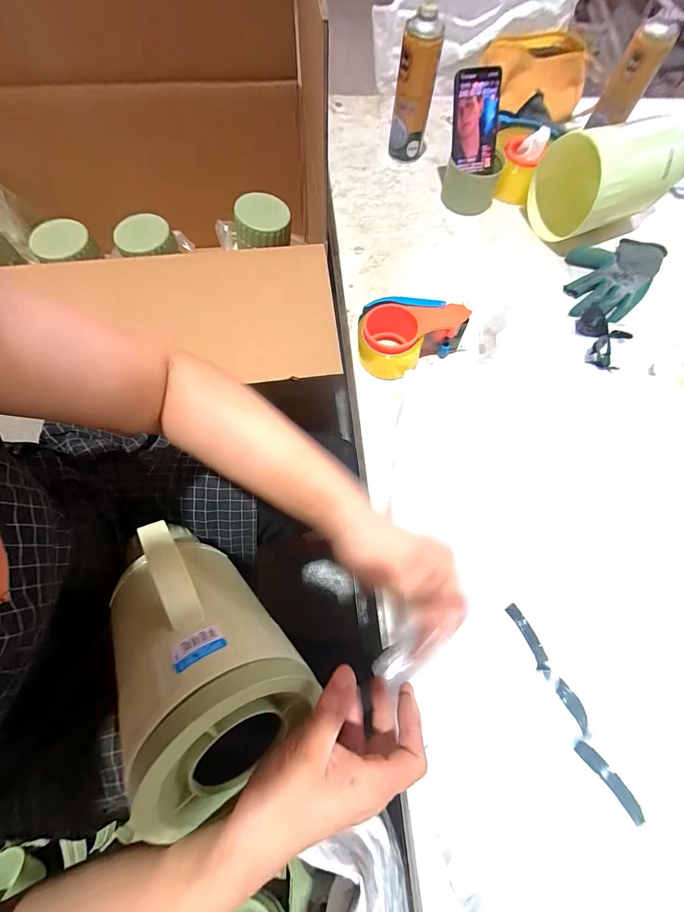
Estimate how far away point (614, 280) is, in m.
0.577
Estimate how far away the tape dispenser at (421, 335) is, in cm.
50.8
